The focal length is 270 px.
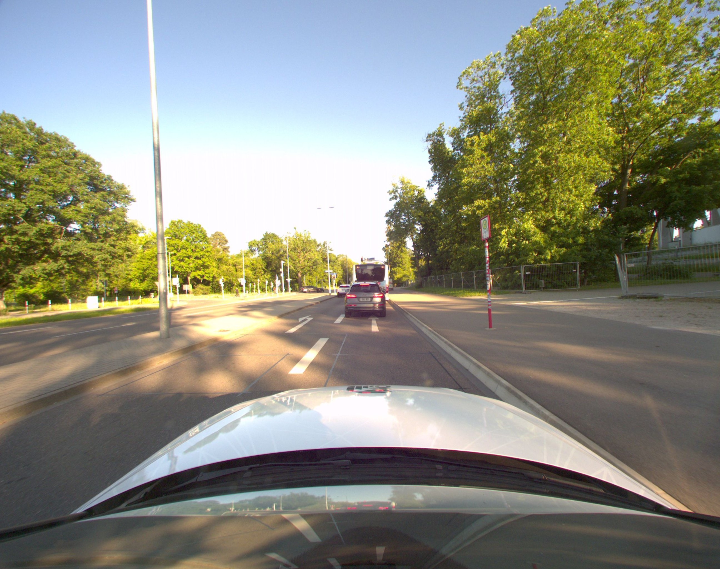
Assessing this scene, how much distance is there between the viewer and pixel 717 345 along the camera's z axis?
452cm

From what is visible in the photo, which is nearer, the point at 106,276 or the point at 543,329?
the point at 543,329

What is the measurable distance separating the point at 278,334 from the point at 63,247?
36.1m

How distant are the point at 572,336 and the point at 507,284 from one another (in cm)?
1776

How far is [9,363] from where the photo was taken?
5496 mm

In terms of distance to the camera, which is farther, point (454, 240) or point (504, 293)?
point (454, 240)

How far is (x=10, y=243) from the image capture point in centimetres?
2718

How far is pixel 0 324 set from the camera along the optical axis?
42.6 feet

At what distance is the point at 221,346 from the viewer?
669 centimetres

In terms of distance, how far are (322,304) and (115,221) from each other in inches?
1174

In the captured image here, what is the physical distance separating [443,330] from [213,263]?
86.0 m

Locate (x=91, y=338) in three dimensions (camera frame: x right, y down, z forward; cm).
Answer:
(-833, 167, 820)

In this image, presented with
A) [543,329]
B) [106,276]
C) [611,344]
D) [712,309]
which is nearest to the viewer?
[611,344]

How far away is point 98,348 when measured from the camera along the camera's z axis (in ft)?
19.7

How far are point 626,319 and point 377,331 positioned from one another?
6863 millimetres

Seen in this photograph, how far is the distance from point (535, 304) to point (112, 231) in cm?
4233

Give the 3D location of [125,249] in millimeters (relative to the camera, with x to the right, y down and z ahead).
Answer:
(-30327, -4205, 34056)

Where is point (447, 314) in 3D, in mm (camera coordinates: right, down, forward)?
(3225, 1239, 10603)

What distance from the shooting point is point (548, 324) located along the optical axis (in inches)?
284

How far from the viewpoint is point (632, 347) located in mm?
4748

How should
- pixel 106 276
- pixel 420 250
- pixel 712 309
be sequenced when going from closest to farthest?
pixel 712 309
pixel 106 276
pixel 420 250

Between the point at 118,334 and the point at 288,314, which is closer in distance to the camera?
the point at 118,334

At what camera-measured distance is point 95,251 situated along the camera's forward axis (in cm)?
2984
